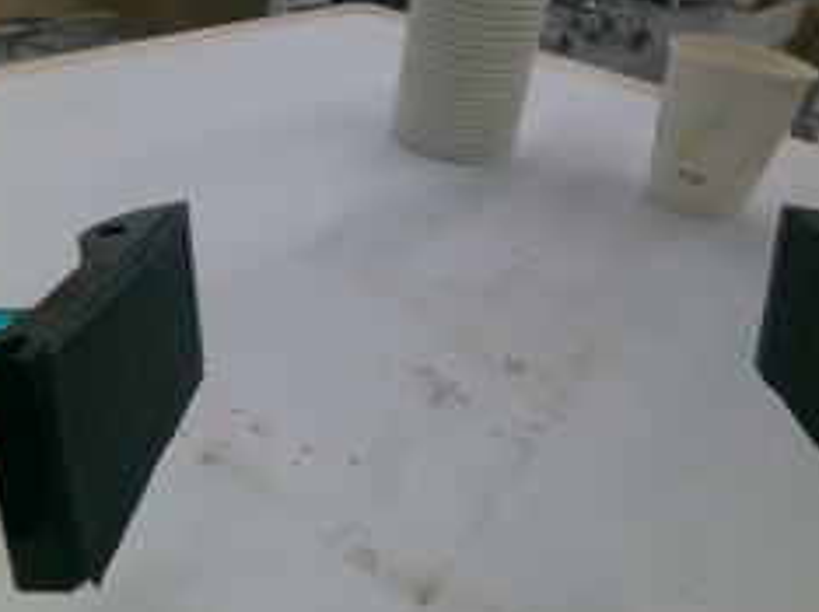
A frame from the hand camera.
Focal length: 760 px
(1) The cup at (736, 92) width?
A. 0.008 metres
B. 0.016 metres
C. 0.059 metres
D. 0.031 metres
Solution: C. 0.059 metres
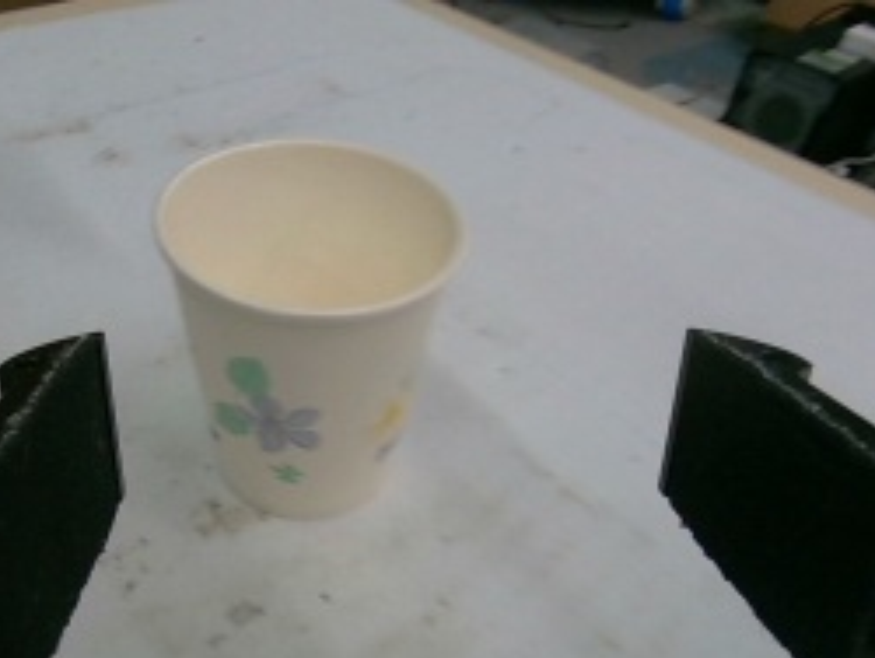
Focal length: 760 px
(2) The floral-printed white paper cup width?
A. 0.059 metres
B. 0.119 metres
C. 0.241 metres
Solution: A. 0.059 metres
